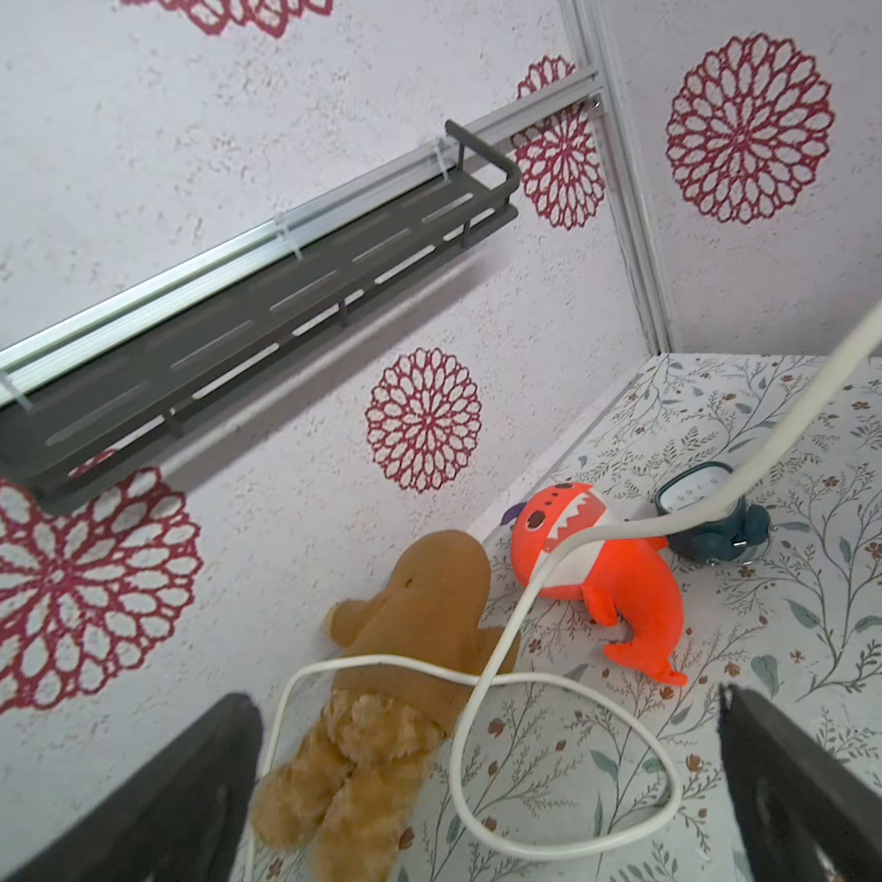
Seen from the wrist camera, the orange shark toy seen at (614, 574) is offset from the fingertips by 10.0 centimetres right.
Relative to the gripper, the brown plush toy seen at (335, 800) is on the left.
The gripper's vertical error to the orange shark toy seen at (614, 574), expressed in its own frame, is 22.1 centimetres down.
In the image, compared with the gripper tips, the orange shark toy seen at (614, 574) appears higher.
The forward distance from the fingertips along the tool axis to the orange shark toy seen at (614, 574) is 28.7 centimetres.
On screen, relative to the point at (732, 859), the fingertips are higher.
